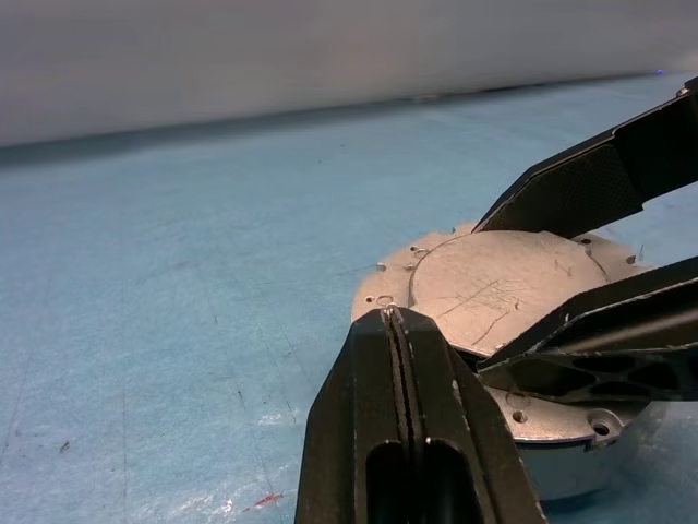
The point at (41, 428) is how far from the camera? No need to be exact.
roughly 15 centimeters
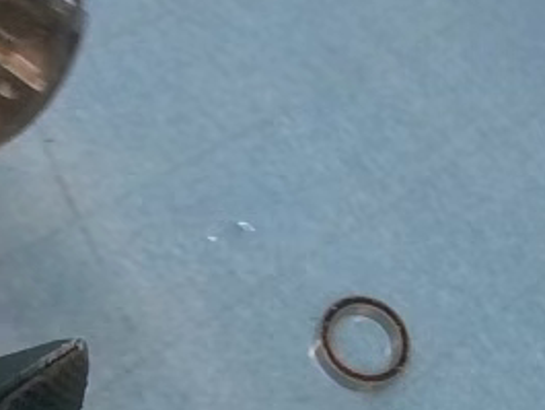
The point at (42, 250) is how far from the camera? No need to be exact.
roughly 19 centimeters
